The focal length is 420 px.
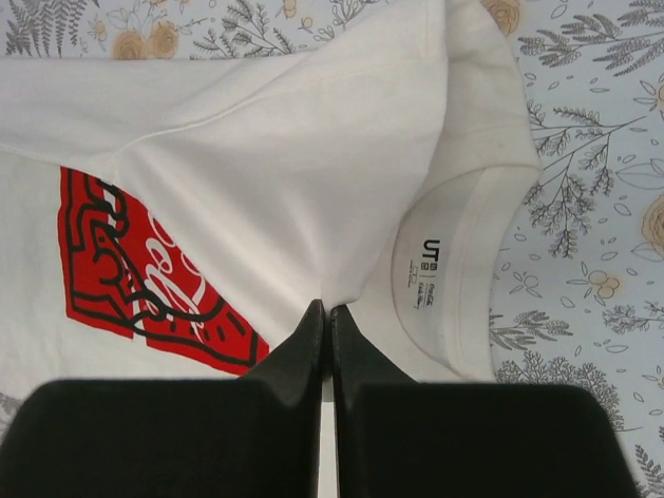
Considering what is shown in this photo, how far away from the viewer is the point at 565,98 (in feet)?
0.79

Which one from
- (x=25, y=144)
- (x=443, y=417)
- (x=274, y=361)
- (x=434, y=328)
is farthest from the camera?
(x=25, y=144)

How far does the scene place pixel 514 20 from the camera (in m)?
0.24

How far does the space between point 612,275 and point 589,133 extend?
0.278 feet

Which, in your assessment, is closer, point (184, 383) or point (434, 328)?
point (184, 383)

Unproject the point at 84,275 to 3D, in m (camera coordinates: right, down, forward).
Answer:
(-0.255, 0.028, 0.424)

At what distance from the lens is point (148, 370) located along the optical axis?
16.01 inches

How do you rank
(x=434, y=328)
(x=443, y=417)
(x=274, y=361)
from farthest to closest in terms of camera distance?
(x=434, y=328)
(x=274, y=361)
(x=443, y=417)

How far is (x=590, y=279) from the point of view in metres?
0.25

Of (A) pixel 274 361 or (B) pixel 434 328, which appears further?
(B) pixel 434 328

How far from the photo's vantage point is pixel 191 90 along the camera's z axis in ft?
1.10

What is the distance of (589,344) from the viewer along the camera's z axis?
9.95 inches

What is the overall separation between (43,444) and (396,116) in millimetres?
265

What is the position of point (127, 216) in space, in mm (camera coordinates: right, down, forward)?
(-192, -30, 388)

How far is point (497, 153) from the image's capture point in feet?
0.84

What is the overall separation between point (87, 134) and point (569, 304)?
0.41 meters

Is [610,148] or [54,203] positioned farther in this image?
[54,203]

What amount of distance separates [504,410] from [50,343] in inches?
21.91

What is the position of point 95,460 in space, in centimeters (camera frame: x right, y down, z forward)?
(-1.7, 1.6, 3.0)

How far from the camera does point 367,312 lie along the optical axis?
1.012 ft

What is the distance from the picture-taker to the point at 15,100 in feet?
1.36

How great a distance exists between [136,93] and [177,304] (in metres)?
0.19

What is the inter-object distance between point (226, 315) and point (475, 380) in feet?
0.68
